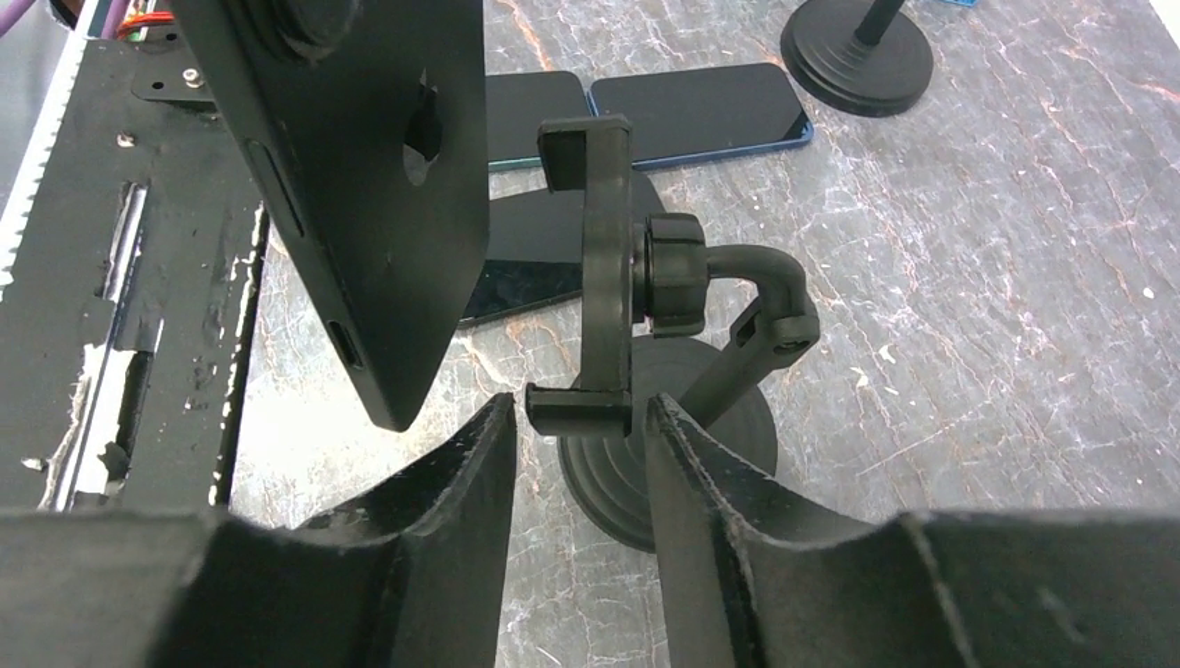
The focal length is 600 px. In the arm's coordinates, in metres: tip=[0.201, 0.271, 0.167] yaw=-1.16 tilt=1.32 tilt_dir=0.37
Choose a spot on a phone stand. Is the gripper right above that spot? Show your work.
Phone stand: pixel (857, 56)
Spot straight below the gripper: (580, 403)
Gap right in the picture ≈ 0.219 m
Gap up in the picture ≈ 0.315 m
Picture right, in the arm's axes = (cos(yaw), sin(yaw)) = (cos(-1.16), sin(-1.16)) = (0.399, -0.917)
Picture up, in the arm's axes = (-sin(yaw), cos(yaw)) = (0.917, 0.399)
Move = gap right × picture right + gap up × picture up = 0.219 × (0.399, -0.917) + 0.315 × (0.917, 0.399) = (0.376, -0.075) m
Target = tip + move = (0.201, 0.271) + (0.376, -0.075) = (0.577, 0.196) m
Length of the move = √(0.376² + (-0.075)²) = 0.383 m
Lined up (within 0.02 m)? 0.383 ≥ 0.02, so no
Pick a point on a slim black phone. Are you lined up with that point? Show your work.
Slim black phone: pixel (530, 279)
Spot straight below the gripper: (580, 403)
Gap right in the picture ≈ -0.007 m
Gap up in the picture ≈ 0.121 m
Picture right, in the arm's axes = (cos(yaw), sin(yaw)) = (cos(-1.16), sin(-1.16)) = (0.399, -0.917)
Picture up, in the arm's axes = (-sin(yaw), cos(yaw)) = (0.917, 0.399)
Move = gap right × picture right + gap up × picture up = -0.007 × (0.399, -0.917) + 0.121 × (0.917, 0.399) = (0.108, 0.055) m
Target = tip + move = (0.201, 0.271) + (0.108, 0.055) = (0.309, 0.326) m
Length of the move = √(0.108² + 0.055²) = 0.121 m
Lined up (within 0.02 m)? 0.121 ≥ 0.02, so no
